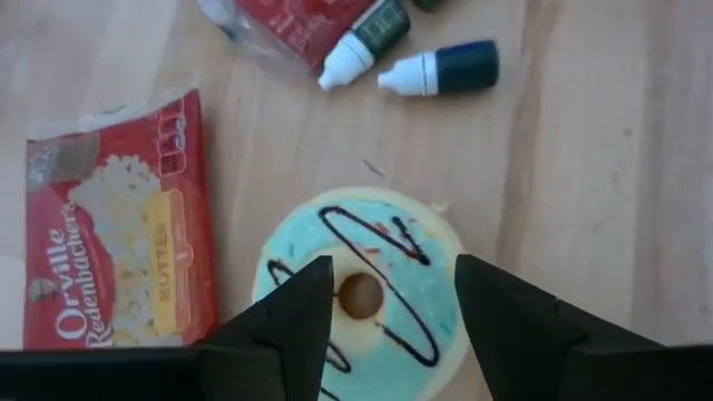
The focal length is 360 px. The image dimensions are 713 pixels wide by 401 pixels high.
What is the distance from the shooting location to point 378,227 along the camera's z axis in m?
0.117

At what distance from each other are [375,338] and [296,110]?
107 millimetres

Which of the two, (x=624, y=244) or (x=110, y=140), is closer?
(x=624, y=244)

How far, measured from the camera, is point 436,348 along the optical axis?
0.362 feet

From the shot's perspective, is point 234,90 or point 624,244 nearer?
point 624,244

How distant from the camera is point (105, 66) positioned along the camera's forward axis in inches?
8.05

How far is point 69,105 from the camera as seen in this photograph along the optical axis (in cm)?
20.5

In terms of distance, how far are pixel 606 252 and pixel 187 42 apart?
219mm

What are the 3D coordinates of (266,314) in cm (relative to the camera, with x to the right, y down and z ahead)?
(-1.8, 2.1, 6.9)

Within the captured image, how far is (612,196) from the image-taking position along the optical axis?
0.131 m

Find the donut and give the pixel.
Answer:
(362, 291)

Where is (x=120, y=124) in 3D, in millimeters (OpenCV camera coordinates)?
(-120, -40, 180)

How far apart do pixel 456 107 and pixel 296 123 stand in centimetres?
7.2

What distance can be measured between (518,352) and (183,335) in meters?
0.126

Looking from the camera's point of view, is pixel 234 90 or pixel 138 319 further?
pixel 234 90

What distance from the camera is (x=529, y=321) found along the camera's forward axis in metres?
0.067

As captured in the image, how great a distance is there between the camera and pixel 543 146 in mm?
140

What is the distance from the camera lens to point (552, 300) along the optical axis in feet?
0.243
